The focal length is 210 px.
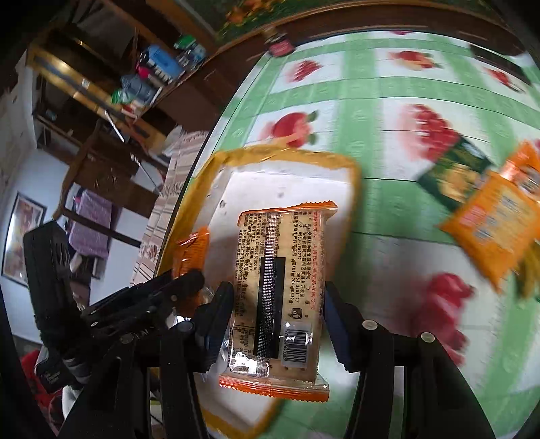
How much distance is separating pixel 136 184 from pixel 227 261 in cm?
77.6

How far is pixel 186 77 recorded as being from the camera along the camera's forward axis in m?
0.96

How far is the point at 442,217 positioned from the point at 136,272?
89.7 cm

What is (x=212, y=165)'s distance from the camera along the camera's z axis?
0.25 metres

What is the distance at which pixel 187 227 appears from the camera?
0.24m

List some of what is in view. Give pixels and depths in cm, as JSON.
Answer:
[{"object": "cracker pack", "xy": [280, 290], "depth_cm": 10.9}]

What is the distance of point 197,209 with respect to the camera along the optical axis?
0.25 m

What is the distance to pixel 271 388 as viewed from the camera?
0.278ft

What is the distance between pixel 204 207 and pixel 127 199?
71.0 cm

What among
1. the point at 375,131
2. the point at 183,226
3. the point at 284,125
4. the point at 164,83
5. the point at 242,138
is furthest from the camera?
the point at 164,83

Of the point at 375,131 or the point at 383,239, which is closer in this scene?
the point at 383,239

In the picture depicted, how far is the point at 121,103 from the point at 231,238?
189.6 cm

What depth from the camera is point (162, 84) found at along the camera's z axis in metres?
1.11

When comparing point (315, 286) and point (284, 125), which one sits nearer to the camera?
point (315, 286)

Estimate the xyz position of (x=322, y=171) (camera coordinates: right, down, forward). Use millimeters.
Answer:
(47, -60, 196)

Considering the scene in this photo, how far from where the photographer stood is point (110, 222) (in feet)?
8.45

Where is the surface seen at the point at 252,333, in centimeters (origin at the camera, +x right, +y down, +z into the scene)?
(-1.3, 5.6, 10.5)

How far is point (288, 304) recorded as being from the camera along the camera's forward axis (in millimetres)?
106
